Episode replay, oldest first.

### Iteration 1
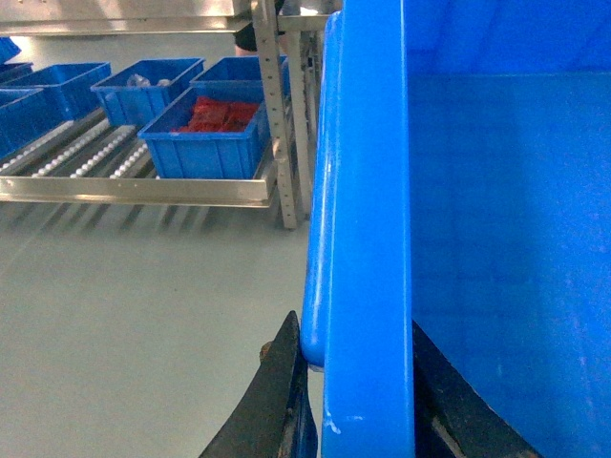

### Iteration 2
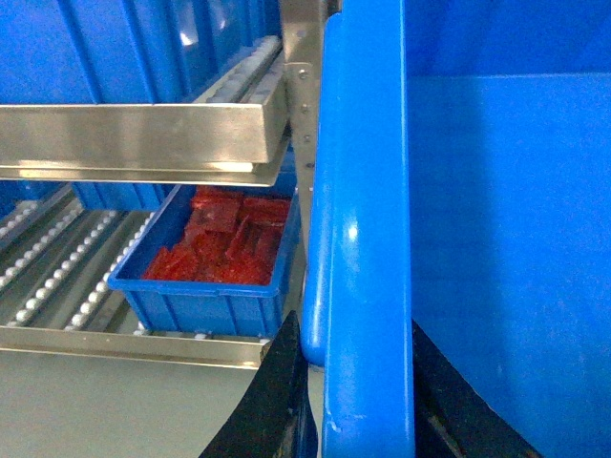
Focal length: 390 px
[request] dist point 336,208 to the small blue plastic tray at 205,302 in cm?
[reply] They're about 78.1 cm apart.
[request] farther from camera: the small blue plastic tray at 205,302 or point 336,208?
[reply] The small blue plastic tray at 205,302, I'd say.
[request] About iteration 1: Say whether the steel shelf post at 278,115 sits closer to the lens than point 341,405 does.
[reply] nope
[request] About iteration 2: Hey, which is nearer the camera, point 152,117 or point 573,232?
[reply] Going with point 573,232.
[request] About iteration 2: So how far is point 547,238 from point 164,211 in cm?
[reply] That's roughly 92.0 cm.
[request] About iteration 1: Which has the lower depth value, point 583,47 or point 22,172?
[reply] The closer one is point 583,47.
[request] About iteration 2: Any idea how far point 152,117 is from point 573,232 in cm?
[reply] My estimate is 43.5 cm.
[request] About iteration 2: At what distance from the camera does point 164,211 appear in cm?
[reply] It's 98.4 cm away.
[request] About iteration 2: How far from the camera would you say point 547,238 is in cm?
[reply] About 23.1 cm from the camera.
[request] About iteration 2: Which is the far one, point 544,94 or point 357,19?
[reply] Point 544,94, by depth.
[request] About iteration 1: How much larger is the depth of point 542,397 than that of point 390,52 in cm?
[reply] Point 542,397 is farther by 11.5 cm.
